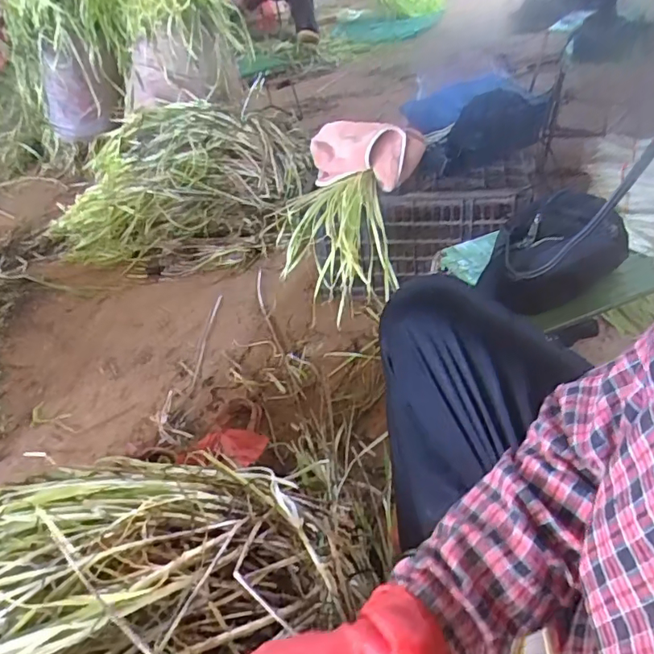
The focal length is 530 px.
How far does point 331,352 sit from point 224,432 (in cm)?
29.7

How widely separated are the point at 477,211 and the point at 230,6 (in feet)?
4.026

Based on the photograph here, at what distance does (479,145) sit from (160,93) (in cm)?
116.8

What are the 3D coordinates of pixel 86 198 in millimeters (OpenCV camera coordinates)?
(-780, -417, 1714)

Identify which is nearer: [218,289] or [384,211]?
[384,211]

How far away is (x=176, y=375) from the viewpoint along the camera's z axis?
1138mm

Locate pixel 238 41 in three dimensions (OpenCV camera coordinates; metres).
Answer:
(-0.347, -1.122, 2.077)

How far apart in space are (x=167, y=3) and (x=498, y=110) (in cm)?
108.2

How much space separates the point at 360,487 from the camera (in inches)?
33.39

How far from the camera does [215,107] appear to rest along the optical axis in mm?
1611

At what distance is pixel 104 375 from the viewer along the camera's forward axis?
118.2cm

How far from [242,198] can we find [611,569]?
4.711ft

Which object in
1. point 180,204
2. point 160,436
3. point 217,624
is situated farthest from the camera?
point 180,204

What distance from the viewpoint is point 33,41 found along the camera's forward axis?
1.828 metres

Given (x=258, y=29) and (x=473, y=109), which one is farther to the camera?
(x=258, y=29)

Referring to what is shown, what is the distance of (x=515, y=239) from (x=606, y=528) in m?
0.560

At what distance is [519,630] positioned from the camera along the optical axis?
0.339m

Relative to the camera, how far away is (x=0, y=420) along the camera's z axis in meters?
1.108

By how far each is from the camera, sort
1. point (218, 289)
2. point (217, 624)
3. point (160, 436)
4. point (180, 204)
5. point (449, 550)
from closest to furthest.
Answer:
point (449, 550) < point (217, 624) < point (160, 436) < point (218, 289) < point (180, 204)

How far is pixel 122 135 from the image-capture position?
170.3 cm

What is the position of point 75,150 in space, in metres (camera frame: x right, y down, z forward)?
(-1.016, -0.714, 2.134)

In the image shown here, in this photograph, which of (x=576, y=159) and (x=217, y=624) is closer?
(x=217, y=624)

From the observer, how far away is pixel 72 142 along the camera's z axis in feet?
6.939
